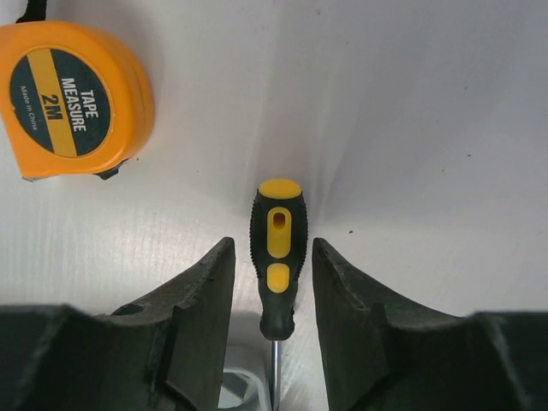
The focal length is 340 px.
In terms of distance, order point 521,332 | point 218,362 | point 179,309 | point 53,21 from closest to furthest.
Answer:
point 521,332
point 179,309
point 218,362
point 53,21

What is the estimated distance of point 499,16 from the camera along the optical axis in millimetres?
125

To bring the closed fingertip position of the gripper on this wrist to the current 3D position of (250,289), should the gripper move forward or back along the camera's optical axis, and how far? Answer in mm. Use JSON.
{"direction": "forward", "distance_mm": 28}

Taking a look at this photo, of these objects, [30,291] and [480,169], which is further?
[30,291]

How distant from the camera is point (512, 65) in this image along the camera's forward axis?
5.13 inches

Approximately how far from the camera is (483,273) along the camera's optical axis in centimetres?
16.4

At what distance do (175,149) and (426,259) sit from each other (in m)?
0.132

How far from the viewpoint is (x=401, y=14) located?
0.127 meters

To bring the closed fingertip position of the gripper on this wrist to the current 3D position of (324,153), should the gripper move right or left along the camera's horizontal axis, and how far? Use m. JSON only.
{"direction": "right", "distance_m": 0.023}

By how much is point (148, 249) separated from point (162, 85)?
0.083 m

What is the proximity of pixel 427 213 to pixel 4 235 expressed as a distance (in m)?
0.218

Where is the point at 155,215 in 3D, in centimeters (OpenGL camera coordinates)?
(-6.0, -0.5, -16.6)

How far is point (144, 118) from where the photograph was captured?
0.459 feet

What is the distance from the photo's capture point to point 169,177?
15.8cm

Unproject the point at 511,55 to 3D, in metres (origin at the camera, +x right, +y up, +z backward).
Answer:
(0.091, 0.058, -0.129)

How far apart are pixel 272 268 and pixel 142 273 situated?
81 mm

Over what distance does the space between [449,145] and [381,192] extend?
0.035 m

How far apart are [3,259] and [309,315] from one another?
172mm

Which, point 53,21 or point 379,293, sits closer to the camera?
point 379,293

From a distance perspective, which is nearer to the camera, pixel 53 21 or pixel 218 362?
pixel 218 362

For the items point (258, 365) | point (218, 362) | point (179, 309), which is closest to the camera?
point (179, 309)

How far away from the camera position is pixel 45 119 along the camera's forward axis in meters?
0.132

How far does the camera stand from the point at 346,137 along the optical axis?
0.476 feet

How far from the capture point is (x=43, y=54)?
0.123m

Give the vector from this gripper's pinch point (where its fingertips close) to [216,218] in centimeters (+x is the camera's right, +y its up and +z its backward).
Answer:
(-2.8, 1.0, -1.5)

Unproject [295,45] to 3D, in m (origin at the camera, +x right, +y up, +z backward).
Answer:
(0.008, 0.064, -0.134)

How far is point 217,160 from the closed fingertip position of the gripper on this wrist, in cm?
4.5
